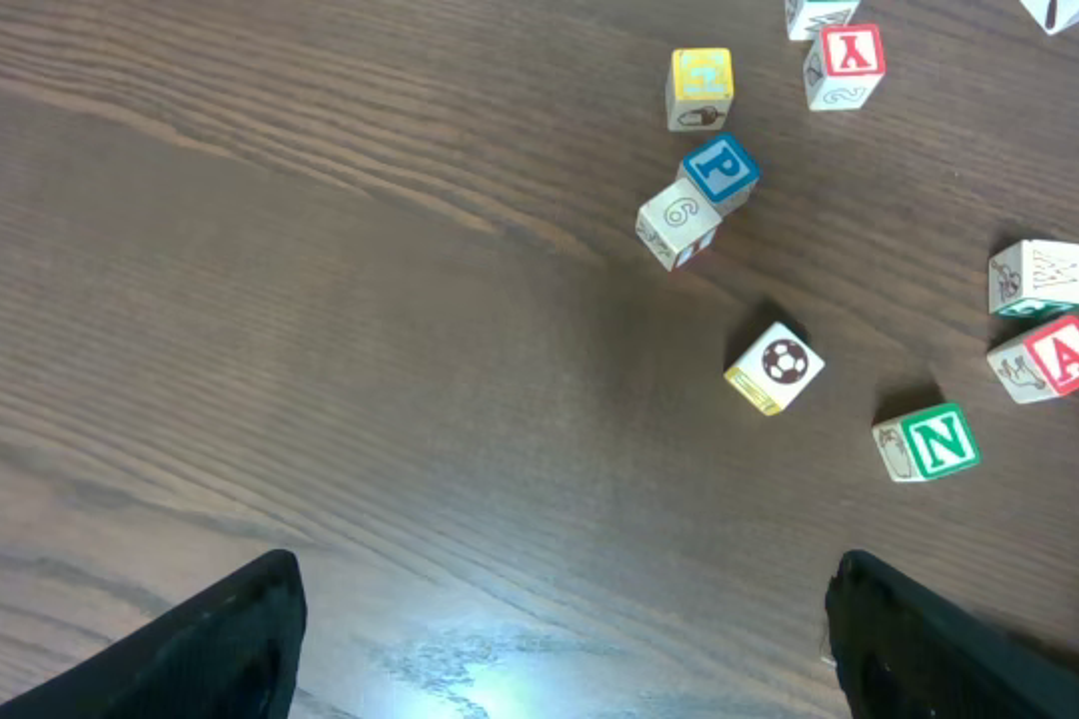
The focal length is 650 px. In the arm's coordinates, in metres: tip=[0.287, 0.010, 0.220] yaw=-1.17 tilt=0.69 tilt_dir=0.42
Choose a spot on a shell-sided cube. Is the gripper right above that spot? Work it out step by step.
Shell-sided cube: pixel (1038, 276)
Going straight down, the gripper lands at: (563, 536)
Gap right in the image ≈ 0.225 m
Gap up in the image ≈ 0.120 m
Image right, in the arm's axes = (cos(yaw), sin(yaw)) = (cos(-1.17), sin(-1.17)) = (0.390, -0.921)
Image up, in the arm's axes = (-sin(yaw), cos(yaw)) = (0.921, 0.390)
Move = gap right × image right + gap up × image up = 0.225 × (0.390, -0.921) + 0.120 × (0.921, 0.390) = (0.198, -0.160) m
New position = tip + move = (0.287, 0.010) + (0.198, -0.160) = (0.485, -0.150) m
Distance to move = √(0.198² + (-0.160)²) = 0.255 m
Lined up (within 0.02 m)? 0.255 ≥ 0.02, so no
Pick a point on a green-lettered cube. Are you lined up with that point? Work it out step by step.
Green-lettered cube: pixel (926, 442)
Going straight down, the gripper lands at: (563, 536)
Gap right in the image ≈ 0.164 m
Gap up in the image ≈ 0.043 m
Image right, in the arm's axes = (cos(yaw), sin(yaw)) = (cos(-1.17), sin(-1.17)) = (0.390, -0.921)
Image up, in the arm's axes = (-sin(yaw), cos(yaw)) = (0.921, 0.390)
Move = gap right × image right + gap up × image up = 0.164 × (0.390, -0.921) + 0.043 × (0.921, 0.390) = (0.104, -0.134) m
New position = tip + move = (0.287, 0.010) + (0.104, -0.134) = (0.391, -0.124) m
Distance to move = √(0.104² + (-0.134)²) = 0.170 m
Lined up (within 0.02 m)? 0.170 ≥ 0.02, so no
